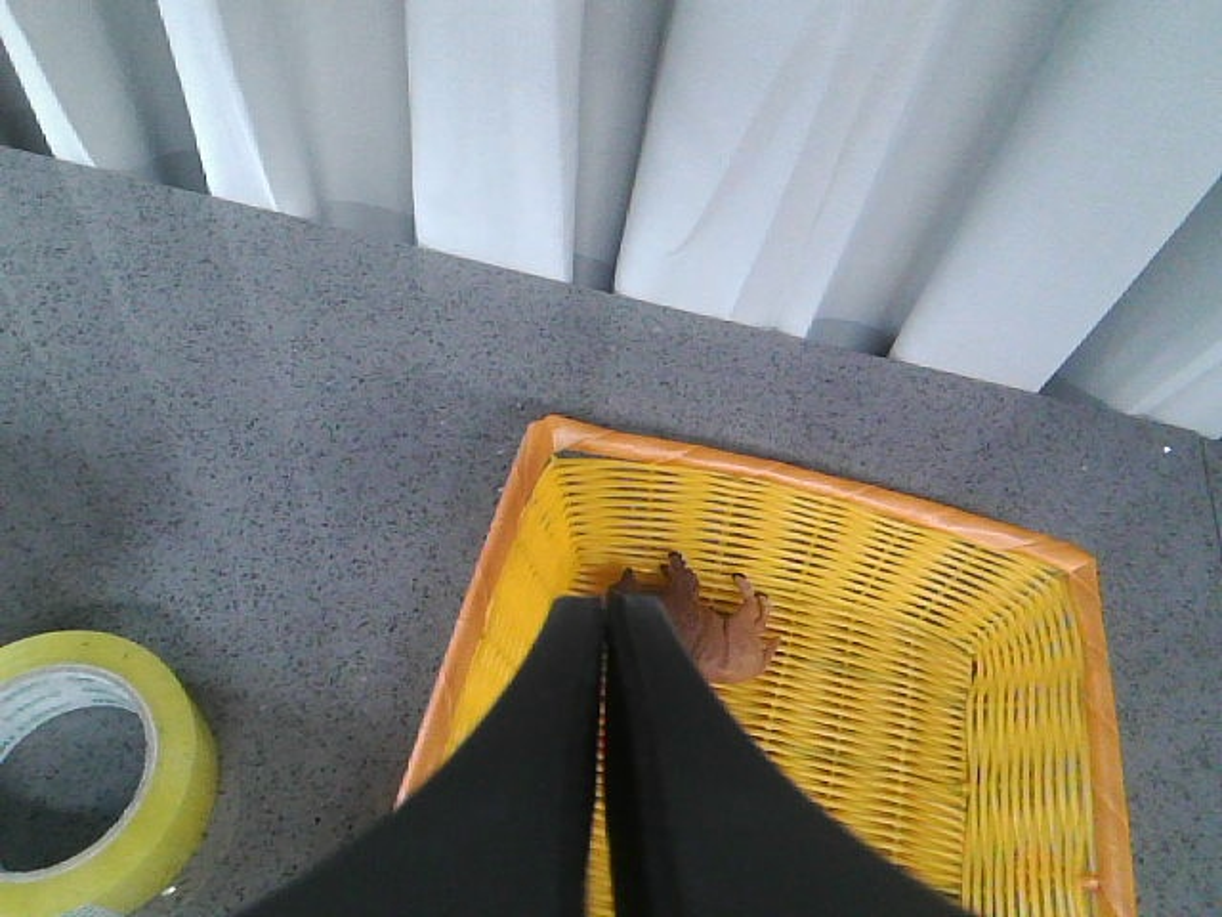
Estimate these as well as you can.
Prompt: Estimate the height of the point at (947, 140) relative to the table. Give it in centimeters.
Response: approximately 14.2cm

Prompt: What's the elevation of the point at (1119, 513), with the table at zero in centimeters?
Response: approximately 0.0cm

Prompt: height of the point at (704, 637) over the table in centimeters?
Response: approximately 3.2cm

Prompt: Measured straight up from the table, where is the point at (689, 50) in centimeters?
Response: approximately 17.8cm

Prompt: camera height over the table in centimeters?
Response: approximately 45.1cm

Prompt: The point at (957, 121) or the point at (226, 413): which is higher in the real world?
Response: the point at (957, 121)

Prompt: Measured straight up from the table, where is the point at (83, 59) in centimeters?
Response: approximately 7.1cm

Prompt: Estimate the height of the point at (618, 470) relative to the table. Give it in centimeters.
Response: approximately 5.5cm

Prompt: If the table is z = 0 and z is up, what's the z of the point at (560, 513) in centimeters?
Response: approximately 4.1cm

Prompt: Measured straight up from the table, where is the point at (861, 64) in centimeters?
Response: approximately 19.3cm

